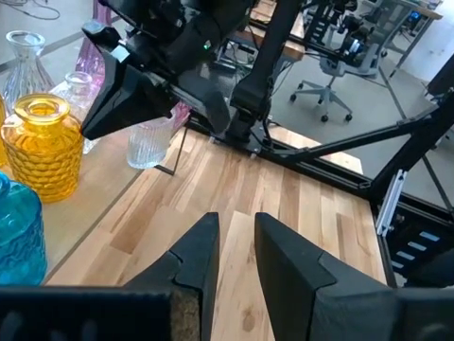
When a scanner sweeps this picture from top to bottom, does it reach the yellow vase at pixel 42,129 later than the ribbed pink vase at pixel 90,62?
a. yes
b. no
a.

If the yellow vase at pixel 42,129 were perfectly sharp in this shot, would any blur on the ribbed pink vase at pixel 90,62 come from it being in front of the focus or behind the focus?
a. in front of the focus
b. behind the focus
b.

